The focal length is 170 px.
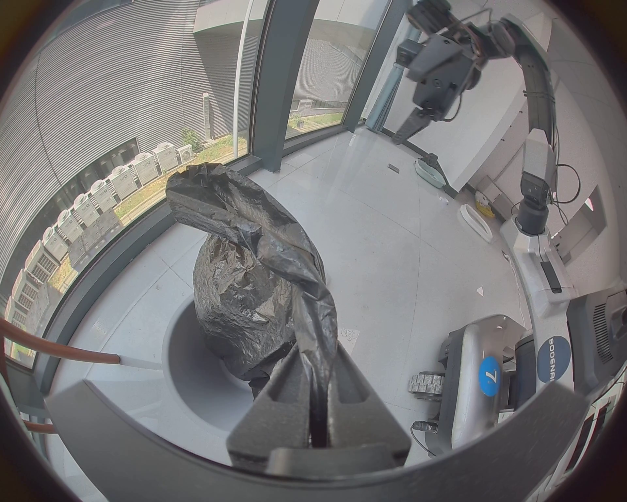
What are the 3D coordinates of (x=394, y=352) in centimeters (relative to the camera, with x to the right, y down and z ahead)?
(26.1, 32.1, 46.1)

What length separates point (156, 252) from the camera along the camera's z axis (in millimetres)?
434

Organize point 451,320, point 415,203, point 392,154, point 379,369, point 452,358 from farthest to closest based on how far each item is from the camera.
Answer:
point 392,154 > point 415,203 > point 451,320 > point 379,369 > point 452,358

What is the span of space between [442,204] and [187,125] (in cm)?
182.8

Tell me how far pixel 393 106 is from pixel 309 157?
2275 millimetres

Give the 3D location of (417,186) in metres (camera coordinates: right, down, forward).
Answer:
(0.929, -0.579, 1.317)

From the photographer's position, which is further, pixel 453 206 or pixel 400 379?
pixel 453 206

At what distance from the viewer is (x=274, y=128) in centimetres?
64.6

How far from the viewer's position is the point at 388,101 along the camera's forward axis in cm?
173.9

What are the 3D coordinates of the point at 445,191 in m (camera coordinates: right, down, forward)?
(1.513, -0.691, 1.580)

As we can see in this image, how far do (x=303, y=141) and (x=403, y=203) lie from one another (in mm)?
804

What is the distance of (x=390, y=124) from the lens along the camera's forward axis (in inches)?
86.38

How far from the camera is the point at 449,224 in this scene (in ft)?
3.620

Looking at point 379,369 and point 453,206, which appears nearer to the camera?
point 379,369

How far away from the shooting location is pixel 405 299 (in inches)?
23.22

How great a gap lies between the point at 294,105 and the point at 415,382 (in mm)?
1397

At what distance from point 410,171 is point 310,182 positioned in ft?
4.309

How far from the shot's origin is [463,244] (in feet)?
3.276

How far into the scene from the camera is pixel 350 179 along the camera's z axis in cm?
99.0

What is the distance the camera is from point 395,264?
677 mm

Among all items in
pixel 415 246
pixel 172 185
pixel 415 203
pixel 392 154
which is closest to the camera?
pixel 172 185

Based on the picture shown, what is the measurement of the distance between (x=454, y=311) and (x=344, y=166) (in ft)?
3.484

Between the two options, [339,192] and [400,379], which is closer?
[400,379]
